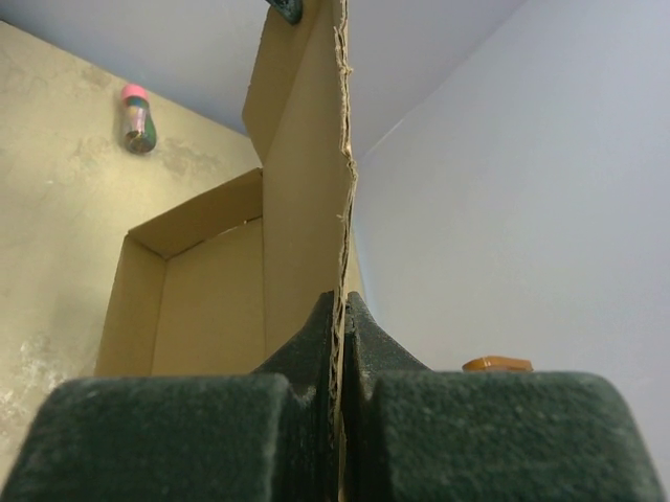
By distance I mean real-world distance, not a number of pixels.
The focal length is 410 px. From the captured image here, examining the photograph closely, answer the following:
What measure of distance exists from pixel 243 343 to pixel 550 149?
1.808ft

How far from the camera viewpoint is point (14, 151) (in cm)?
54.4

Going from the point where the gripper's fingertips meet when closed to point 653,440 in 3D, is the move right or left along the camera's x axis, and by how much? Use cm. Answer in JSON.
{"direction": "right", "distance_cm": 33.7}

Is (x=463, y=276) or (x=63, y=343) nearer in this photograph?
(x=63, y=343)

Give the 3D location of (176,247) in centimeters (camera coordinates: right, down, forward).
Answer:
(-18.7, -1.0, 46.3)

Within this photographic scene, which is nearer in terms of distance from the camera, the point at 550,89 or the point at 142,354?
the point at 142,354

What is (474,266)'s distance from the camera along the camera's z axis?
0.68 meters

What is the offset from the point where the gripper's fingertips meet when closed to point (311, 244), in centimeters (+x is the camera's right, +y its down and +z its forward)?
(-1.4, -2.2, 5.3)

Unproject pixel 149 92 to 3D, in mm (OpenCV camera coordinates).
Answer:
(-363, -309, 766)

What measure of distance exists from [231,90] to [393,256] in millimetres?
465

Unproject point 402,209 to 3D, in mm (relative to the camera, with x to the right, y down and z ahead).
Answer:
(126, -98, 861)

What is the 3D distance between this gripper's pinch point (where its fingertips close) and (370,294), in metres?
0.72

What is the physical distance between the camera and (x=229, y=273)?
416mm

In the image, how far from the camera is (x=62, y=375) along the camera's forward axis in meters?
0.45

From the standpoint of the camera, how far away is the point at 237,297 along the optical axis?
396 mm

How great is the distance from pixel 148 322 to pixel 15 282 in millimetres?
180

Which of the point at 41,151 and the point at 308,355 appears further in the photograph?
the point at 41,151

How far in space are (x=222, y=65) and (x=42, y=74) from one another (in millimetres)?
290

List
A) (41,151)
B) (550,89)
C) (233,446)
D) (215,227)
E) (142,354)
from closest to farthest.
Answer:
1. (233,446)
2. (142,354)
3. (215,227)
4. (41,151)
5. (550,89)

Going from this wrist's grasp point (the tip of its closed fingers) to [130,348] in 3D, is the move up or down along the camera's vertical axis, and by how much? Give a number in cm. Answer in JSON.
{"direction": "down", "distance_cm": 7.5}

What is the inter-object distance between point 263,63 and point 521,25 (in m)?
0.63

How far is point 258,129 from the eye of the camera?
371mm

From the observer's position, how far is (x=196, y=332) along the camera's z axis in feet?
1.32

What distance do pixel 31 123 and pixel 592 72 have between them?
2.722ft

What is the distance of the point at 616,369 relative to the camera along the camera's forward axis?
48.4 centimetres

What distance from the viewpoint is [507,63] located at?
75.0cm

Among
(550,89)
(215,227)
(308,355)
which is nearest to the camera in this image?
(308,355)
